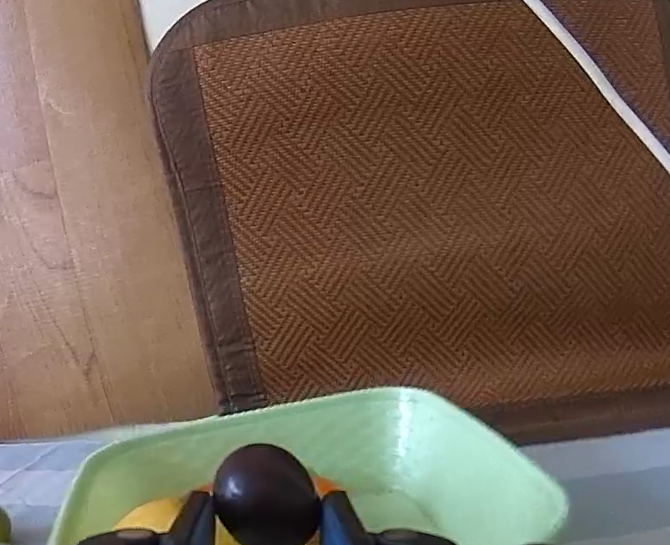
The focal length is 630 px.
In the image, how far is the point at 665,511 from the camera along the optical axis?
25.6 centimetres

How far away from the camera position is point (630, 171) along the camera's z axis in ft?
1.356

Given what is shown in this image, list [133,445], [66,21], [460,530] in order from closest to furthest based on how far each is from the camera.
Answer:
1. [460,530]
2. [133,445]
3. [66,21]

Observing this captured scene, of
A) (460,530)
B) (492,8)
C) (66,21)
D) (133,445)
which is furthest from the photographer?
(66,21)

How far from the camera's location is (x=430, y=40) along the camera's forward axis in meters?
0.395

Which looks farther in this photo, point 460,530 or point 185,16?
point 185,16

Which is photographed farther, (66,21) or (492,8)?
(66,21)

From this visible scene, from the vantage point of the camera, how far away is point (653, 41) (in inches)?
15.57

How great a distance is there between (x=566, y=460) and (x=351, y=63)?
0.894 feet

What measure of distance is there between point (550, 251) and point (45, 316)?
15.01 inches

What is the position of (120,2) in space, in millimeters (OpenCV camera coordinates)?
(-150, -203, 426)

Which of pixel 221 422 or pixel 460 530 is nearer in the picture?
pixel 460 530

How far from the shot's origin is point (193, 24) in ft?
1.315

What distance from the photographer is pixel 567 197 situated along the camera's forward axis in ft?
1.373

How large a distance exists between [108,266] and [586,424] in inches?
13.80

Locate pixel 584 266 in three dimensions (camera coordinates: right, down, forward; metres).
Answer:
(0.173, -0.008, 0.423)

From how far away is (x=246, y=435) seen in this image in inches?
12.31

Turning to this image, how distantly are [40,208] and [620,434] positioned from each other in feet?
1.438

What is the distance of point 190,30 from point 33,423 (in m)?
0.341

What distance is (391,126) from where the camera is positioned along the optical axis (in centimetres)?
41.5

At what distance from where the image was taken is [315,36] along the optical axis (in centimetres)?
39.7

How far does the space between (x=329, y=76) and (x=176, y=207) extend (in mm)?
136

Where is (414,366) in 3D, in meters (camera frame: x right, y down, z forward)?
(0.056, 0.064, 0.445)
